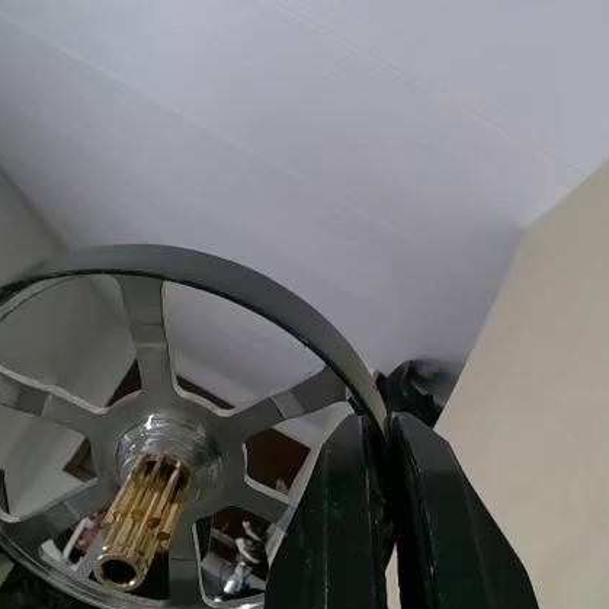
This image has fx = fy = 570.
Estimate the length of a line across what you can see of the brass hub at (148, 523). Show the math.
Physical span ≈ 1.1 cm
Endpoints: (109, 508), (172, 533)
Span in the image = √((172 − 109)² + (533 − 508)²) = 68 px
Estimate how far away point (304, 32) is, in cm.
71.0
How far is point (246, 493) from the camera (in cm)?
11.2
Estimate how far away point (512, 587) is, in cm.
6.4
